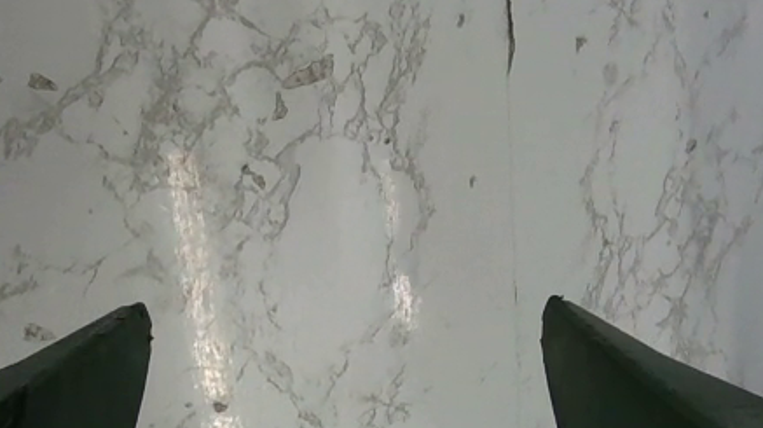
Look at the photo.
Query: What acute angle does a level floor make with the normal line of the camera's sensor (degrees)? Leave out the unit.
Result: 54
